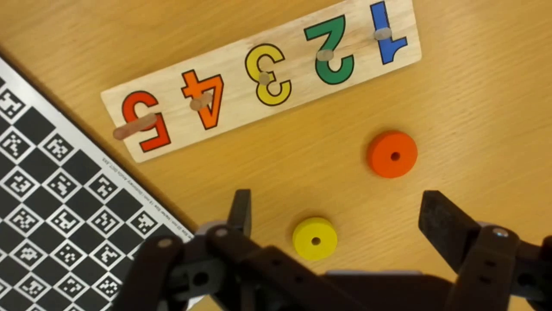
Along the image's vertical axis, the checkered board @ x=81, y=215 is displaced from the numbered peg board @ x=277, y=52 in this direction: down.
Sliding the yellow circle over to the numbered peg board @ x=277, y=52 would move it in the image in this vertical direction: up.
The answer for where the orange disc is vertically in the image relative to the checkered board @ x=81, y=215 is up.
